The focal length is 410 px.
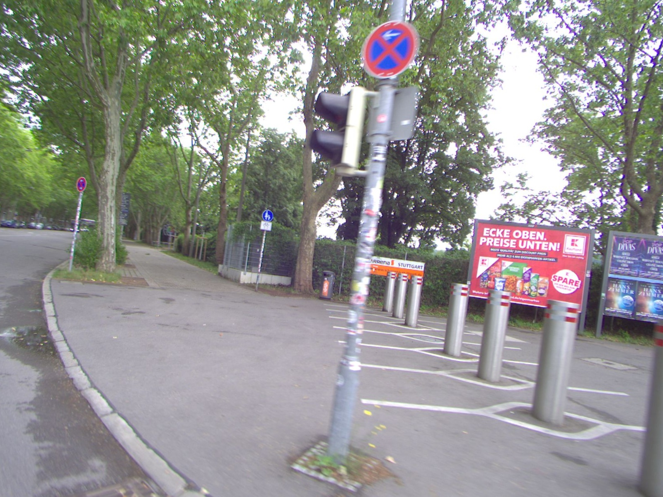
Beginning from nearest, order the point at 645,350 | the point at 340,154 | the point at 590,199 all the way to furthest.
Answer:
the point at 340,154, the point at 645,350, the point at 590,199

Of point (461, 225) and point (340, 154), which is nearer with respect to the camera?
point (340, 154)

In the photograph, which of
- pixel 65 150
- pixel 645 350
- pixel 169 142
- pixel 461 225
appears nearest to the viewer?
pixel 645 350

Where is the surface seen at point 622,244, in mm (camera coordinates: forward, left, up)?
(13894, -9627, 127)

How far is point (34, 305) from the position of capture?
7651 millimetres

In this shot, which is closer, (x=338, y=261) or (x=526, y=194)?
(x=338, y=261)

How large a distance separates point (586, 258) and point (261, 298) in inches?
430

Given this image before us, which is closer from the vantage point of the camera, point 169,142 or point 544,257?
point 544,257

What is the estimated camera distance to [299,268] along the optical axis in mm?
16193

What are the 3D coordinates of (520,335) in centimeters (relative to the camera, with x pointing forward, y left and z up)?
(1158, -528, -235)

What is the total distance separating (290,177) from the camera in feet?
166

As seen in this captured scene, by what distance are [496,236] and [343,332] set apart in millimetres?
8782

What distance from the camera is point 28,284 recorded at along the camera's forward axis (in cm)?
1033

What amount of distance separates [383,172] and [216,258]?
27.0 m

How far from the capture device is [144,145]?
27.4 metres

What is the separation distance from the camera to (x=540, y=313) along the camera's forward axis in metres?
15.4

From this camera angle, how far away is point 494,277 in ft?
48.2

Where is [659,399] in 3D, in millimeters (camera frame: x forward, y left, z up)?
(6159, -4846, -2152)

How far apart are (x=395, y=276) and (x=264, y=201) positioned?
1547 inches

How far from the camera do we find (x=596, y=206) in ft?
111

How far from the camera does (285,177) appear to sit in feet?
160

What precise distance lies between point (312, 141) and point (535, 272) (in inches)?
530

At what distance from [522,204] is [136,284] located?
34317 mm
